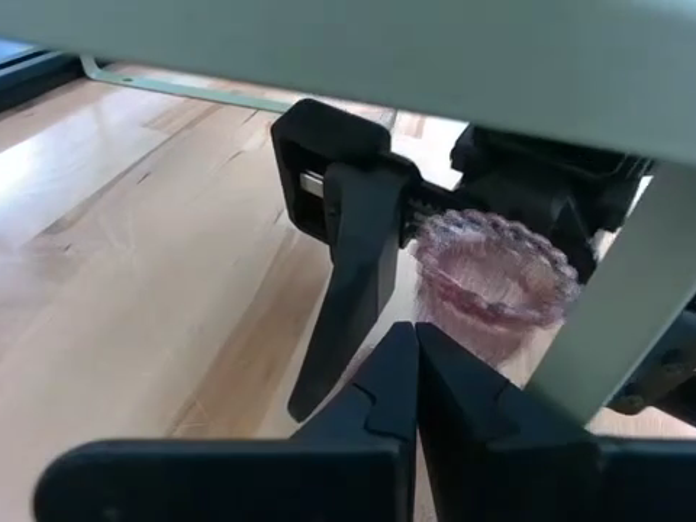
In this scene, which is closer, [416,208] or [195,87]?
[416,208]

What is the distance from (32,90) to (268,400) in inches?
11.89

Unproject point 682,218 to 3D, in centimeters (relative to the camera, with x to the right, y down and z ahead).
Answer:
(4.6, -0.6, 6.2)

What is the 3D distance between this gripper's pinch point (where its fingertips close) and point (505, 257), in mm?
67

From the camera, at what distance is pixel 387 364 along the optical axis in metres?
0.08

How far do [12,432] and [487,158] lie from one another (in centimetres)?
18.8

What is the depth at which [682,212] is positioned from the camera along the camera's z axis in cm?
6.2

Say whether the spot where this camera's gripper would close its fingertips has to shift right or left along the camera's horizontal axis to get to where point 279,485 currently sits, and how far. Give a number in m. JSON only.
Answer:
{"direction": "left", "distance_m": 0.021}

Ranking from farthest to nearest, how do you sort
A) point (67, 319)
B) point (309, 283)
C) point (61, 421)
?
point (309, 283)
point (67, 319)
point (61, 421)

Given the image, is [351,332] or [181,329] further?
[181,329]

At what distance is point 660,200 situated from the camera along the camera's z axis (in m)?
0.06

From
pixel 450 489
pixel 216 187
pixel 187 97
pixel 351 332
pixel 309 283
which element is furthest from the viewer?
pixel 187 97

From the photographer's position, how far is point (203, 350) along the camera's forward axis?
198mm

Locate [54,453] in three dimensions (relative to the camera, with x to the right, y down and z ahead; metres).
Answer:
(-0.098, 0.064, 0.160)

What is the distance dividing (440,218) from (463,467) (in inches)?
4.41

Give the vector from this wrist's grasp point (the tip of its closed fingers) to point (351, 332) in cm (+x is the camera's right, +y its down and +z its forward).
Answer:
(-1.5, 0.2, 3.9)

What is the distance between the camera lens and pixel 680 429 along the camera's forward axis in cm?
19.6

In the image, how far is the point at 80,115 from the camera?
0.33 metres

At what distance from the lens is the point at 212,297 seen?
8.65 inches

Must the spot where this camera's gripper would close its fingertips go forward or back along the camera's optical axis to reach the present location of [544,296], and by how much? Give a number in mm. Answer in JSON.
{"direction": "forward", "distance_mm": 47}

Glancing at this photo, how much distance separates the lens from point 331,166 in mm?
171

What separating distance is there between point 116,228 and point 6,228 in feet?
0.16

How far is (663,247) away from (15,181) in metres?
0.31

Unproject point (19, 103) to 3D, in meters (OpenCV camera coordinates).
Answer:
(-0.222, -0.107, 0.329)

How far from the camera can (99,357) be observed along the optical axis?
189 mm

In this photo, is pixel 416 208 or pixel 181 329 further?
pixel 181 329

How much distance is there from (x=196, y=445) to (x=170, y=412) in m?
0.15
